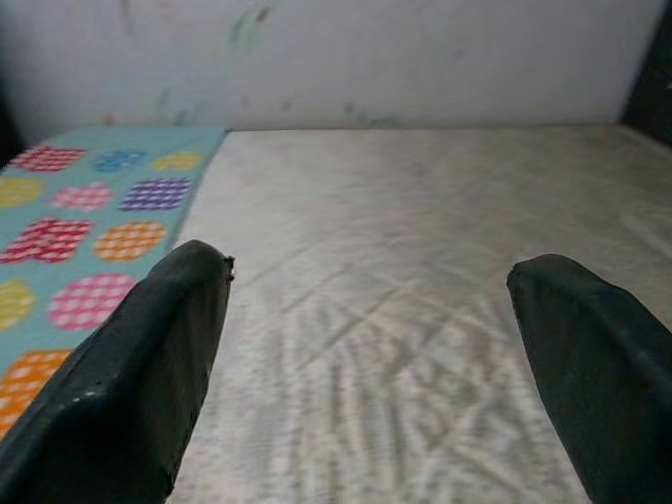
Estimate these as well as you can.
nearer the camera, the spot at <36, 205> or the spot at <249, 277> = spot at <249, 277>
the spot at <296, 239> depth estimate (cm) = 81.3
the spot at <527, 183> observed depth (cm) = 100.7
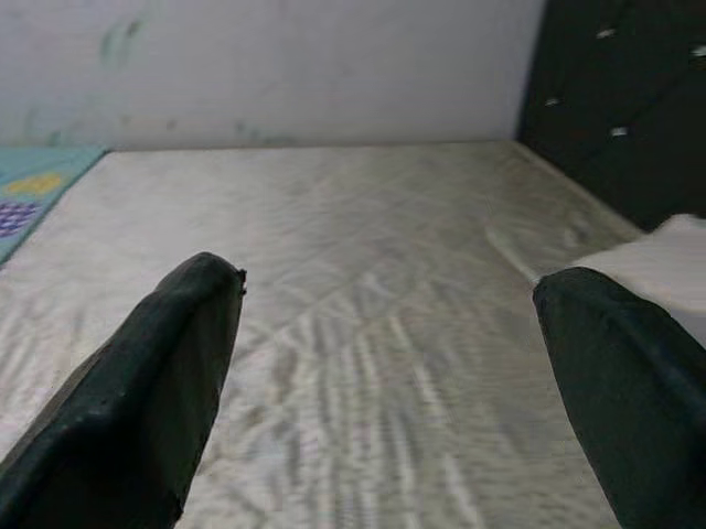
nearer the camera, the spot at <287, 405> or the spot at <94, 49> = spot at <287, 405>
the spot at <525, 484> depth estimate (cm) = 49.4
the spot at <320, 367> observed depth (cm) = 62.1
